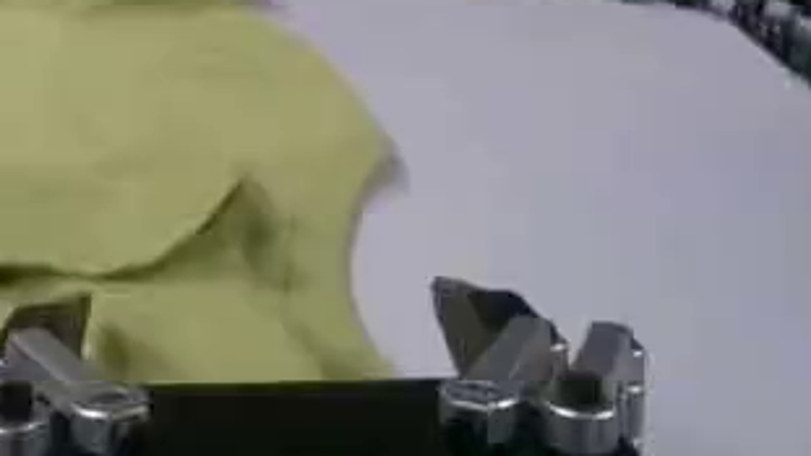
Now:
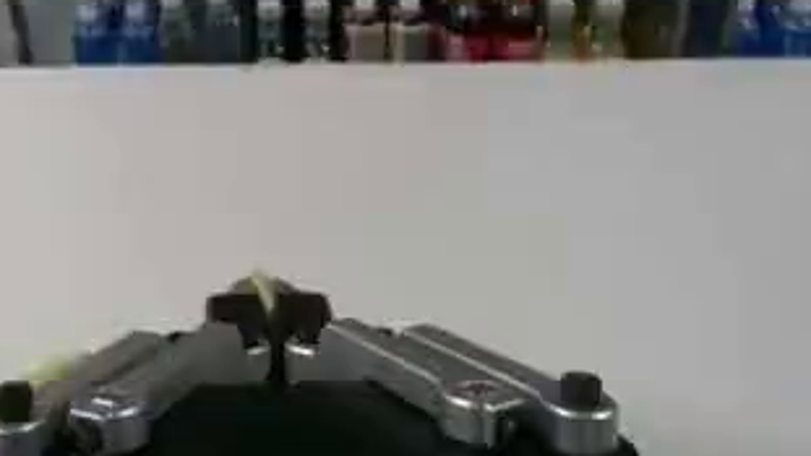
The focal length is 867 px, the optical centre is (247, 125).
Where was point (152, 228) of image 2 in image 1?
out of view
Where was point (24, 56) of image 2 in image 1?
out of view
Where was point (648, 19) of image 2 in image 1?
hidden
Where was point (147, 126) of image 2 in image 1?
out of view
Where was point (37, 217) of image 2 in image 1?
out of view
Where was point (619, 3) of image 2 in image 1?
out of view
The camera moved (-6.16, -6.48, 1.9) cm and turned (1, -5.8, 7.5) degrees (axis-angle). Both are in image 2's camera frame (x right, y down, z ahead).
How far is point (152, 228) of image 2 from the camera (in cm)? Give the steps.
In image 1: out of view, so can't triangulate
Depth ≈ 42.0 cm
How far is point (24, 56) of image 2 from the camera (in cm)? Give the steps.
In image 1: out of view, so can't triangulate
Depth ≈ 132.3 cm
